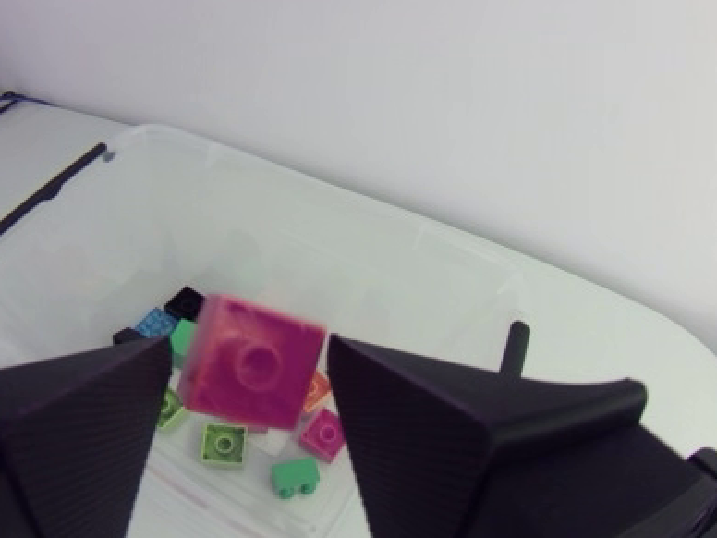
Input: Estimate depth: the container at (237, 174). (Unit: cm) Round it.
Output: 25
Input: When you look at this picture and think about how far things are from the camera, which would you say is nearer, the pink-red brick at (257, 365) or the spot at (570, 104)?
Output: pink-red brick at (257, 365)
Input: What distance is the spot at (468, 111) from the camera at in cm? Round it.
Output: 41
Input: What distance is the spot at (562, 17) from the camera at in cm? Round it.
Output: 31
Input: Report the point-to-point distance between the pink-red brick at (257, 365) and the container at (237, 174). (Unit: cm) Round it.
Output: 18
